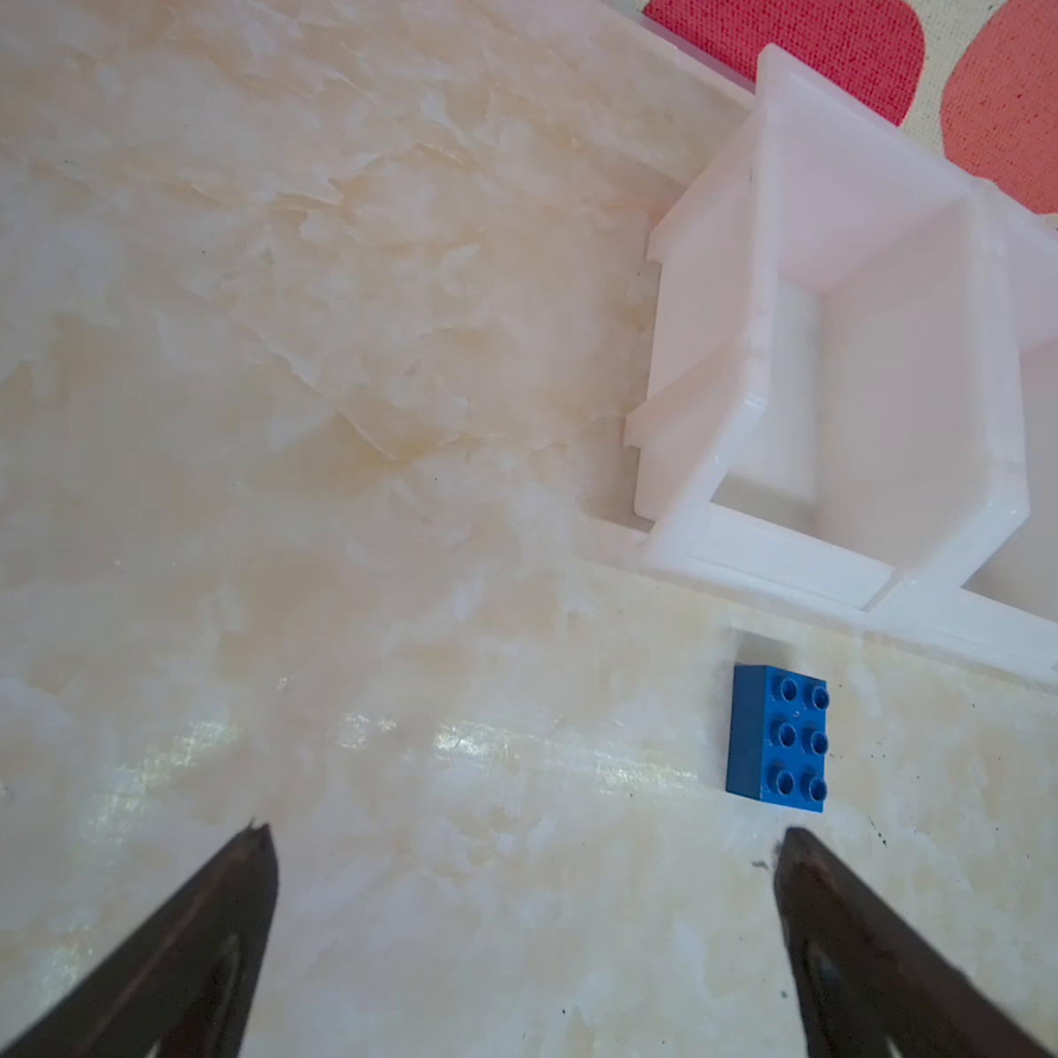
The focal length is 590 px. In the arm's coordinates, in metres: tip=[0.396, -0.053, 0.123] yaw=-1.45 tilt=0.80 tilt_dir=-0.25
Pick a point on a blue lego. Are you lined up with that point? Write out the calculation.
Blue lego: at (775, 765)
Spot straight below the gripper: (399, 771)
Gap right in the image ≈ 0.141 m
Gap up in the image ≈ -0.002 m
Image right, in the arm's axes = (cos(yaw), sin(yaw)) = (cos(-1.45), sin(-1.45)) = (0.121, -0.993)
Image up, in the arm's axes = (-sin(yaw), cos(yaw)) = (0.993, 0.121)
Move = gap right × image right + gap up × image up = 0.141 × (0.121, -0.993) + (-0.002) × (0.993, 0.121) = (0.015, -0.140) m
Goal = tip + move = (0.396, -0.053) + (0.015, -0.140) = (0.411, -0.193) m
Distance to move = √(0.015² + (-0.140)²) = 0.141 m
Lined up (within 0.02 m)? 0.141 ≥ 0.02, so no
